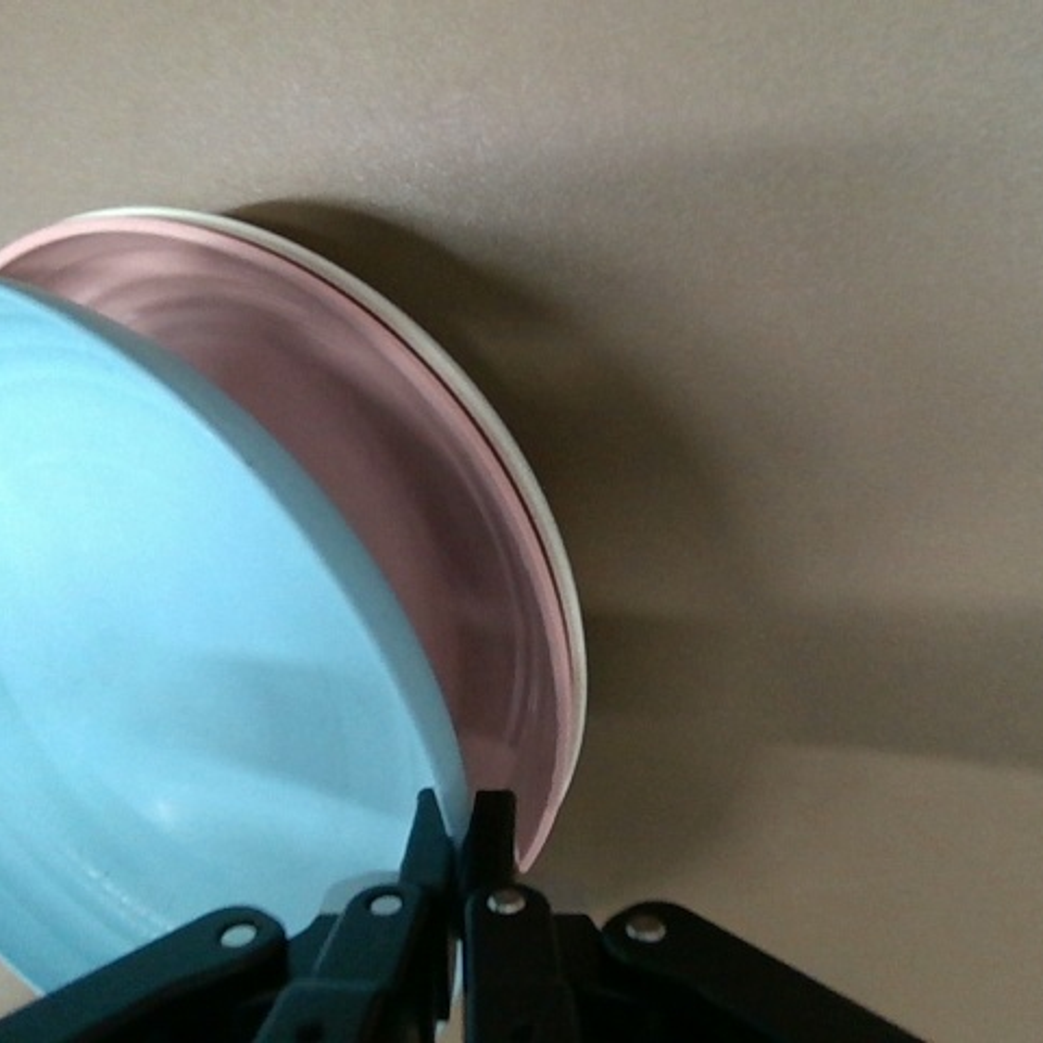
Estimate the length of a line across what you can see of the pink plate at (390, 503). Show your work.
Real size ≈ 16.1 cm
Edge pixels: (121, 209), (583, 720)
Size in the image = √((583 - 121)² + (720 - 209)²) = 689 px
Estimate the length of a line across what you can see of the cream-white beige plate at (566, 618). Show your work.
Real size ≈ 16.1 cm
Edge pixels: (120, 209), (584, 719)
Size in the image = √((584 - 120)² + (719 - 209)²) = 689 px
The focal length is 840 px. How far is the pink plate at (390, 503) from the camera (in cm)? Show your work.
Depth = focal length × real size / size in the image = 840 × 16.1 / 689 = 19.6 cm
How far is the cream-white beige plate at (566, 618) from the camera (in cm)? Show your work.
Depth = focal length × real size / size in the image = 840 × 16.1 / 689 = 19.6 cm
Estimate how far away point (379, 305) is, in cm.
19.0
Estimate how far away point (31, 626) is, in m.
0.213
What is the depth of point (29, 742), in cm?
22.9
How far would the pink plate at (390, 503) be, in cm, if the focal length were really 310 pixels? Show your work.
Depth = focal length × real size / size in the image = 310 × 16.1 / 689 = 7.2 cm
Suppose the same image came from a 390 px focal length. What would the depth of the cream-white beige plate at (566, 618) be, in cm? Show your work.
Depth = focal length × real size / size in the image = 390 × 16.1 / 689 = 9.1 cm
